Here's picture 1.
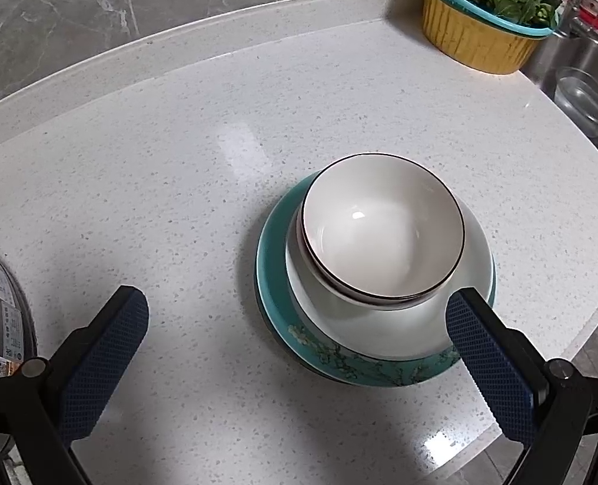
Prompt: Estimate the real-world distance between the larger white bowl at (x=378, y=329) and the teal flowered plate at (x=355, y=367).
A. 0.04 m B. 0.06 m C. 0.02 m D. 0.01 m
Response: A

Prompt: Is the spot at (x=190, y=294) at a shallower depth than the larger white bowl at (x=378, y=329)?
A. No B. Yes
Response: A

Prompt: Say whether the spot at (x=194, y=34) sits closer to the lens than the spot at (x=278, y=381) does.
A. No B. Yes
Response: A

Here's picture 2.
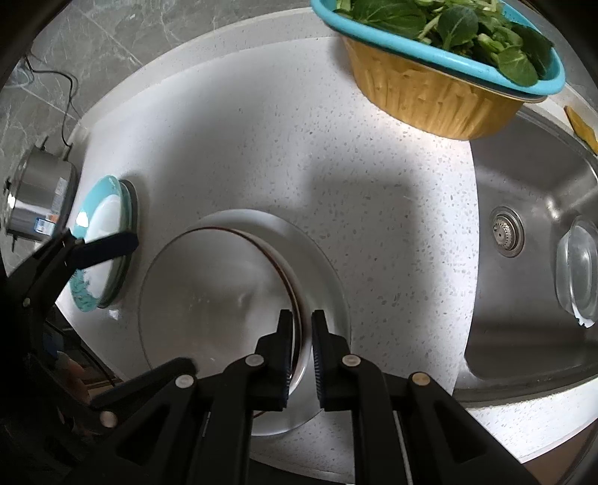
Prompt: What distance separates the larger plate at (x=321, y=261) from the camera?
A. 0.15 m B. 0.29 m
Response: A

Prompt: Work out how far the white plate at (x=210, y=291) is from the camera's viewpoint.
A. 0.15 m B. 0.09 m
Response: A

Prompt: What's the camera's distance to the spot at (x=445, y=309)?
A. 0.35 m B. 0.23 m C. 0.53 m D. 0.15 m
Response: D

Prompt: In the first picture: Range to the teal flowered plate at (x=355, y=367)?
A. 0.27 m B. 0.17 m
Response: A

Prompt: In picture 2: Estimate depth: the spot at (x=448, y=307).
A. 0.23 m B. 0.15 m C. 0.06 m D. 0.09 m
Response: B

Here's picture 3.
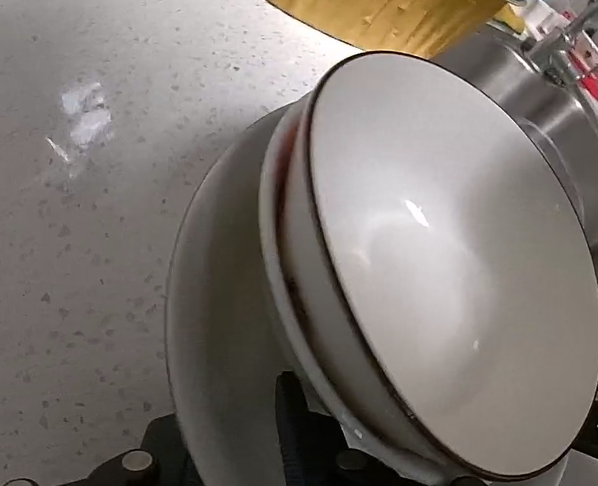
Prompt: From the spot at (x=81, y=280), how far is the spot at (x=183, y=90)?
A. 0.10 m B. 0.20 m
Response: A

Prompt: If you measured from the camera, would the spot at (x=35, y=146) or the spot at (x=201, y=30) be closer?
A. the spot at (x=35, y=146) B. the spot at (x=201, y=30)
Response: A

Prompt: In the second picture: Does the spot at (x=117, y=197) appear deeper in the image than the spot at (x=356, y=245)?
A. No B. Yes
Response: B

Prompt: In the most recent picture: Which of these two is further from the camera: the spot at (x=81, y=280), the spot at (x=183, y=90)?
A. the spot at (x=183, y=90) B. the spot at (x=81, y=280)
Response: A

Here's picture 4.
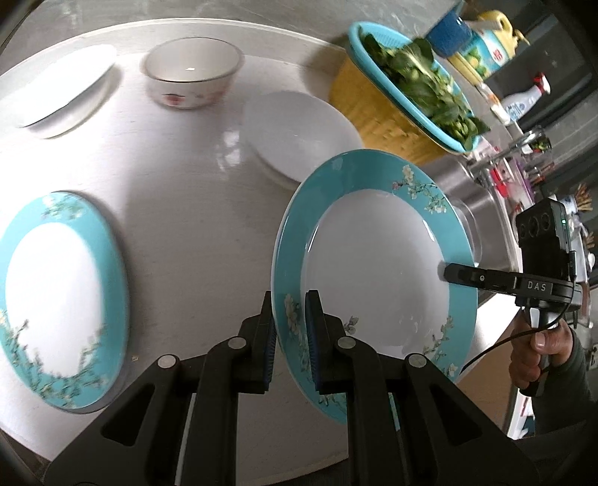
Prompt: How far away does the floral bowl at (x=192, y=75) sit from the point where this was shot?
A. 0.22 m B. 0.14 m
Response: A

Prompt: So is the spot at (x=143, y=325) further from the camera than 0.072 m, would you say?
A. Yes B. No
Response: A

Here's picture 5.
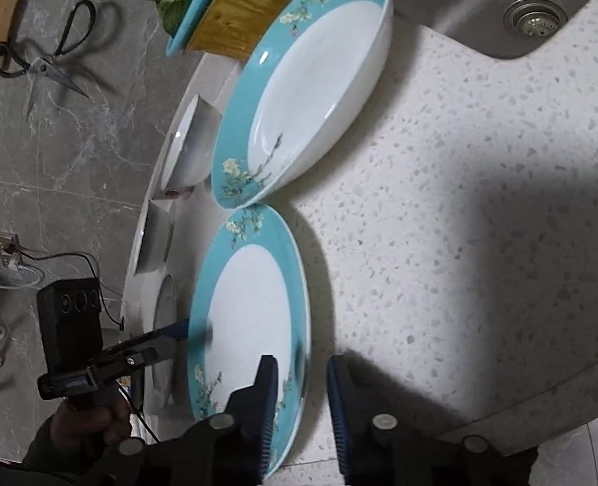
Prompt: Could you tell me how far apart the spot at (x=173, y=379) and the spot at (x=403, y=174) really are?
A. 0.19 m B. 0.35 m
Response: B

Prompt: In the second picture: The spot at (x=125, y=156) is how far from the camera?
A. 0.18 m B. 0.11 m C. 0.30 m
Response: C

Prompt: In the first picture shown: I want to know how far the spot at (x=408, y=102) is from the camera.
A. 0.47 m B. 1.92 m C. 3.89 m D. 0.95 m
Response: A

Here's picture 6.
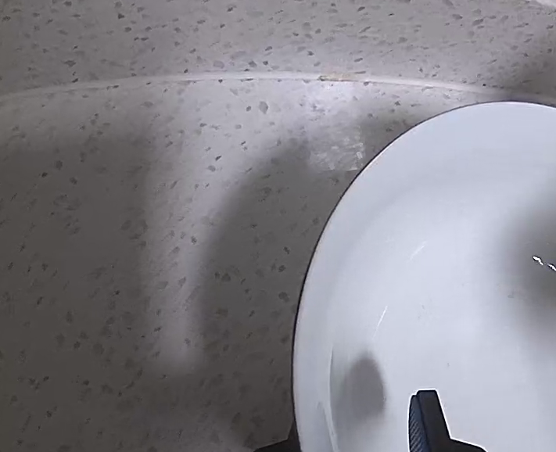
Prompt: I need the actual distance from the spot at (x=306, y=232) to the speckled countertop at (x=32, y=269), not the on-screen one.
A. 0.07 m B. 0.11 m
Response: B

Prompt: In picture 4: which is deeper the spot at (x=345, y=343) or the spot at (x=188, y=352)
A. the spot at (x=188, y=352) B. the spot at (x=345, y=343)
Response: A

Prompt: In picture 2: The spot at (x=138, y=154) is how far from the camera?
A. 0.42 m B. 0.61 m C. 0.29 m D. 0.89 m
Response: C

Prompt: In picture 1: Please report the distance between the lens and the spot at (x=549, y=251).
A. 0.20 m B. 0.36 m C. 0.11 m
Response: B

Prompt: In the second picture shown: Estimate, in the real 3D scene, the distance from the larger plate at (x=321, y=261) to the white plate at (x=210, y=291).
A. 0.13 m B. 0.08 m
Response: B

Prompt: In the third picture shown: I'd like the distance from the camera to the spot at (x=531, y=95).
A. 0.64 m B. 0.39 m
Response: A

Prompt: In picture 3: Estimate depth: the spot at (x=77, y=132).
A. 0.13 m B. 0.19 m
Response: A

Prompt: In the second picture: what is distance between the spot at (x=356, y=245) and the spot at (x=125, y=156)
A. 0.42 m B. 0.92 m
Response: A

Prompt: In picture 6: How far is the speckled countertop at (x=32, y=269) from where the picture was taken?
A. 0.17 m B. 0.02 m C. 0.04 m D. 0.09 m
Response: A

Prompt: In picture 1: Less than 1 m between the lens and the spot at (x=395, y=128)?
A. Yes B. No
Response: A

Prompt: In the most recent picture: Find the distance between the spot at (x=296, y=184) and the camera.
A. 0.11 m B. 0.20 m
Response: B

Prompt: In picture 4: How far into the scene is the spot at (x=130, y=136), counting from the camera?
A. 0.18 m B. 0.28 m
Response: A

